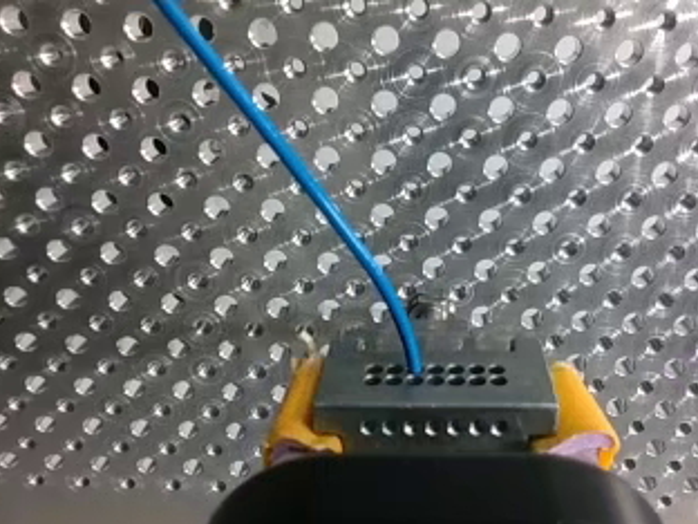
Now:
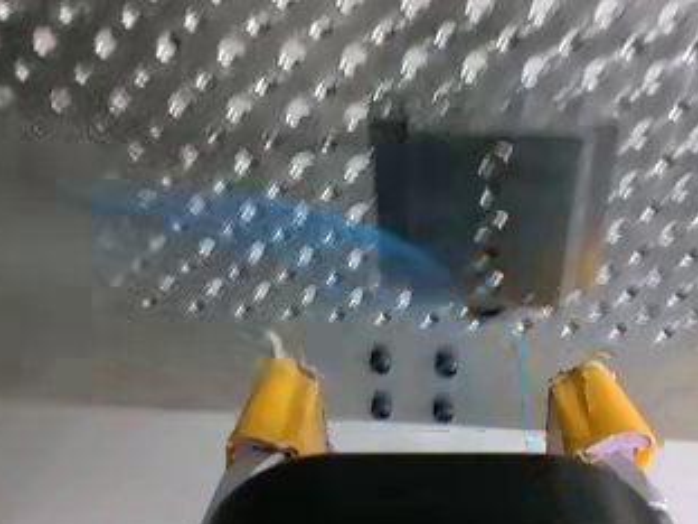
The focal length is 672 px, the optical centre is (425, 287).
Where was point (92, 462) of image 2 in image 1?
out of view
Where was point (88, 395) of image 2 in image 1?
out of view
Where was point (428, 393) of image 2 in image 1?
out of view
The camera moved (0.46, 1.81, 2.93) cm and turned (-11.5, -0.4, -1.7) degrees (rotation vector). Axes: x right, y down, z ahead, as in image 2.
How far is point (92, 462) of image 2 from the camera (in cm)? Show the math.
Same point in image 1: out of view, so can't triangulate
Depth ≈ 36.2 cm
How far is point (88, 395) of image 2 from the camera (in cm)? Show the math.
Same point in image 1: out of view, so can't triangulate
Depth ≈ 32.4 cm
